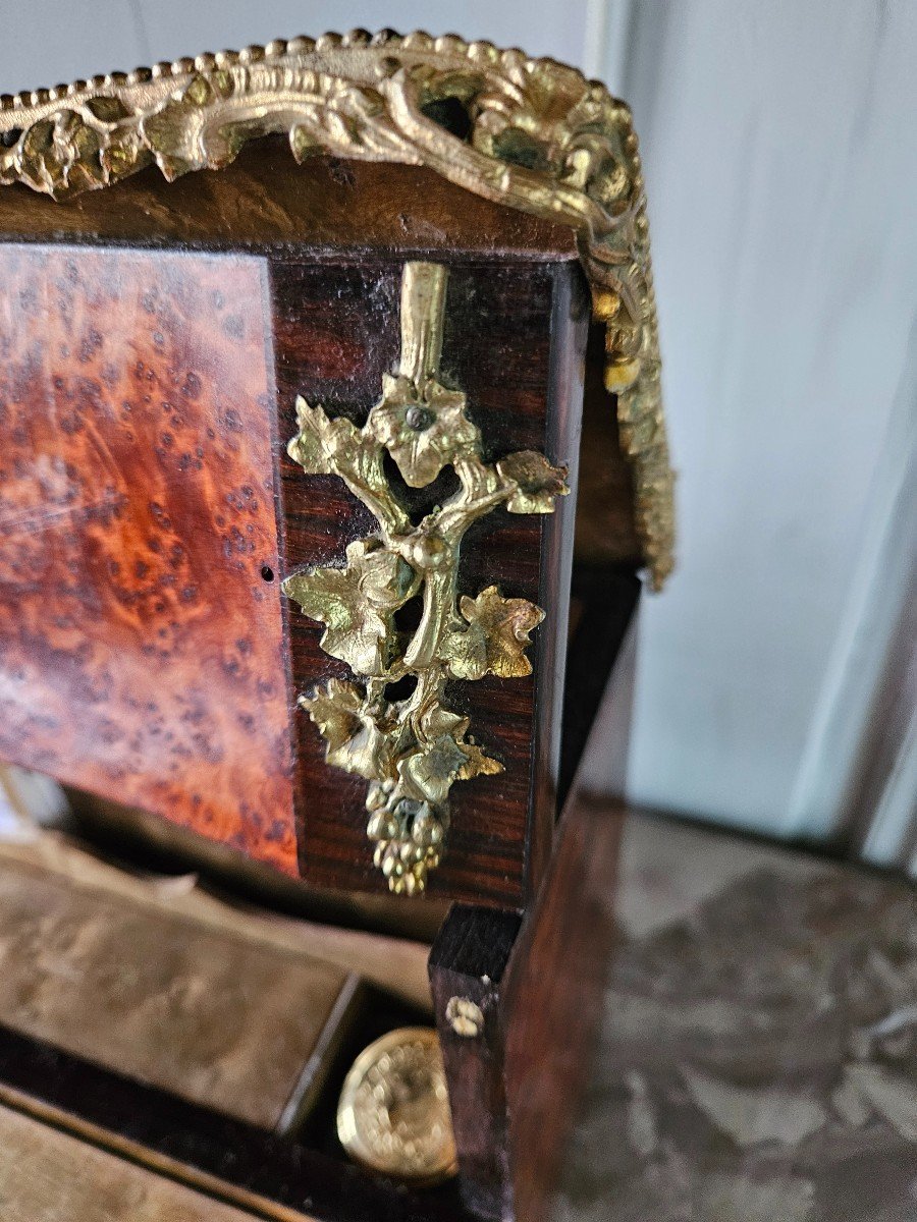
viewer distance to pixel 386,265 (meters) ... 0.178
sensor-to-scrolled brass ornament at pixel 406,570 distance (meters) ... 0.192
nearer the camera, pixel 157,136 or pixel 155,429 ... pixel 157,136
